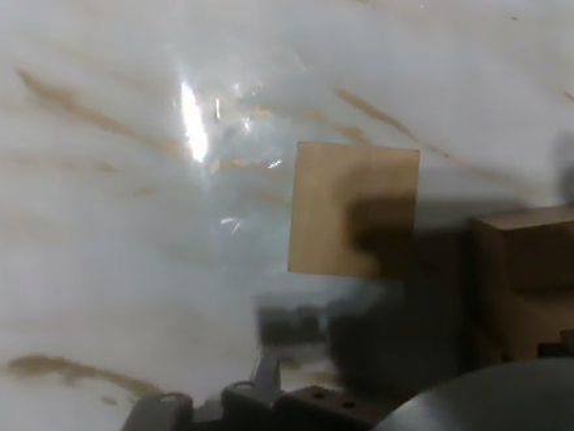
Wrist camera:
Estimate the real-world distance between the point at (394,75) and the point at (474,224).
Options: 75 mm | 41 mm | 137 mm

75 mm

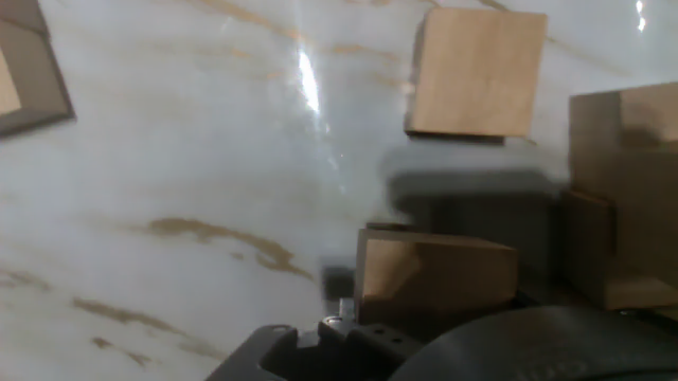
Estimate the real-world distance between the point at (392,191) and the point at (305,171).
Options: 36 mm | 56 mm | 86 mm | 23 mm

56 mm

